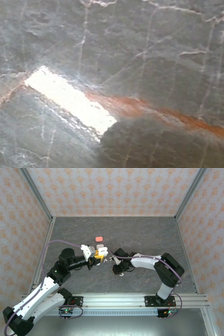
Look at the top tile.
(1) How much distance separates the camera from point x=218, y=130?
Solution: roughly 3.2 in
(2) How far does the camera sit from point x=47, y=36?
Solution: roughly 3.7 in
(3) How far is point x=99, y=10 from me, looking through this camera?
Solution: roughly 3.5 in
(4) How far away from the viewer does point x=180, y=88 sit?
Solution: roughly 3.3 in
